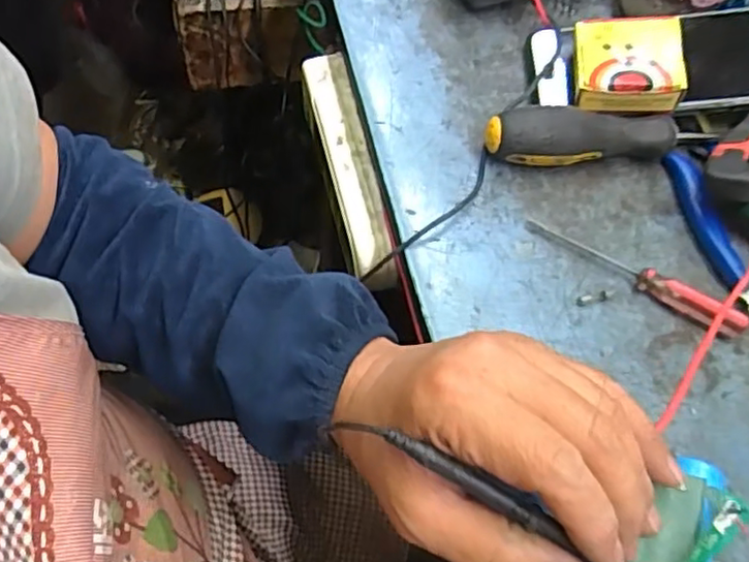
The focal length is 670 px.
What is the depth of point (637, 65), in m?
0.388
